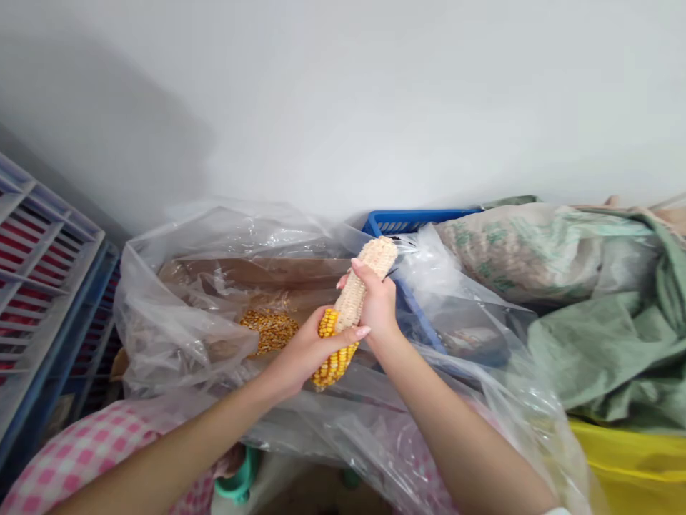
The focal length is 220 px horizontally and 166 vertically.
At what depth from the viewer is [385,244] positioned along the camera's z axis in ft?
0.853

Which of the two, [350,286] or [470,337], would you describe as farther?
[470,337]

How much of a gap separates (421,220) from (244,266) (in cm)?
49.5

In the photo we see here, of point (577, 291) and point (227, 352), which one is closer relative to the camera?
point (227, 352)

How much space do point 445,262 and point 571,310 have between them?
0.661 ft

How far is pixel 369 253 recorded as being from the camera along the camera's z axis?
0.258m

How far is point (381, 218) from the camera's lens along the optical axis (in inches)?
22.70

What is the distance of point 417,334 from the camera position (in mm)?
357

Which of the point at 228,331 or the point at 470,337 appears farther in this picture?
the point at 470,337

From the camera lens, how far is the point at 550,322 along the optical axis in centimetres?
34.7

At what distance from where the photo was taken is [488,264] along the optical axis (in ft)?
1.524

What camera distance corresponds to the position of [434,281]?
43.3 centimetres

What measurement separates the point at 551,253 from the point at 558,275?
5.0 centimetres

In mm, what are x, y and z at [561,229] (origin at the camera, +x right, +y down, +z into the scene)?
(381, -66, 408)

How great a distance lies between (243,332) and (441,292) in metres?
0.331

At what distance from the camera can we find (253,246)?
438 mm

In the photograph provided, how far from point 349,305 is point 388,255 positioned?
3.39 inches

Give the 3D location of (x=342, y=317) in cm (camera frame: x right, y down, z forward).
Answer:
(-0.1, 8.9, 25.1)

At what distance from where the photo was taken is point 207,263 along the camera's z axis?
0.455 m

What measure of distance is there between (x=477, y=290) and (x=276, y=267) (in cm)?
42.6

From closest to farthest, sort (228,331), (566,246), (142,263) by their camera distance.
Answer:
(142,263), (228,331), (566,246)

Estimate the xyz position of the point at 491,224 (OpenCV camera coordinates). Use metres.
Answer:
(0.310, -0.093, 0.482)

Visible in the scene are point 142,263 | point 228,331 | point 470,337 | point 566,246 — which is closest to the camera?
point 142,263
